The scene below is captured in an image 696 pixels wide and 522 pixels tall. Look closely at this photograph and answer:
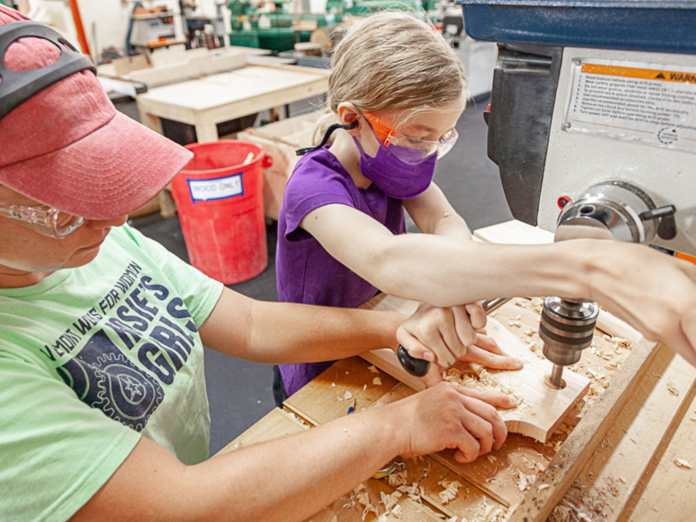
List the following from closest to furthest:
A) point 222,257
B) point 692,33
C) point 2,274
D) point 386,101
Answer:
point 692,33 < point 2,274 < point 386,101 < point 222,257

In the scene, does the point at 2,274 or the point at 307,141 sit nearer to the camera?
the point at 2,274

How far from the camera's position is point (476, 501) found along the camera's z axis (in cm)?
84

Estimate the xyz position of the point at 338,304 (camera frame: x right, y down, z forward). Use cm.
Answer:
(-3, 12, 131)

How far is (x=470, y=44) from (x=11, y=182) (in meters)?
5.63

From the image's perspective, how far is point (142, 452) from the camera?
27.6 inches

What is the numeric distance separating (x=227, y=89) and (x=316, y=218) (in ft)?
8.44

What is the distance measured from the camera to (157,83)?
3.50 metres

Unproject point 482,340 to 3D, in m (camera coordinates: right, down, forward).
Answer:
(0.29, 0.18, 1.09)

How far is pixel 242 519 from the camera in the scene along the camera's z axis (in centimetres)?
73

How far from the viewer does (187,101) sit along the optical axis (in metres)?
2.96

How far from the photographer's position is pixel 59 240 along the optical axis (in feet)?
2.32

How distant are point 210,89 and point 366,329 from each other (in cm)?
271

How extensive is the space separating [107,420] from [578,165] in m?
0.77

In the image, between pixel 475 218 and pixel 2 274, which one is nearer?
pixel 2 274

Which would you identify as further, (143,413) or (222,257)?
(222,257)

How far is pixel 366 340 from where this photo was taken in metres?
1.12

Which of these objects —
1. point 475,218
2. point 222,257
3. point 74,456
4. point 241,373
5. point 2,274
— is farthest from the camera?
point 475,218

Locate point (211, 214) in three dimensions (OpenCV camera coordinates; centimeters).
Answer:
(-76, -26, 264)

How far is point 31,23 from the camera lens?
0.64 meters

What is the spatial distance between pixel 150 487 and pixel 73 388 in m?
0.23

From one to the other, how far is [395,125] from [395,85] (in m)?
0.08

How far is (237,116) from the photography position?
9.84 feet
